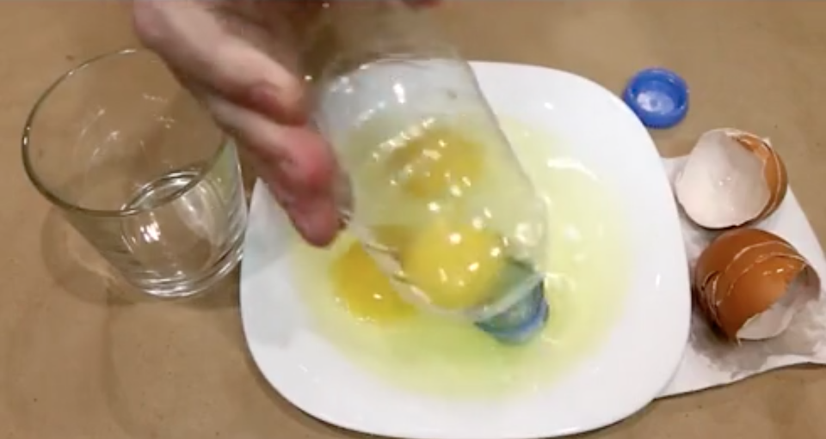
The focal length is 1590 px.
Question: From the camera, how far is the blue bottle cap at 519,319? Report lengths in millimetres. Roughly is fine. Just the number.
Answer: 601

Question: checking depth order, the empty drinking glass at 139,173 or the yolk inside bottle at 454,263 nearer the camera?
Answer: yolk inside bottle

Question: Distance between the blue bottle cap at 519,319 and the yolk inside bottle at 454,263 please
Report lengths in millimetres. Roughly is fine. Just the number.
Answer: 45

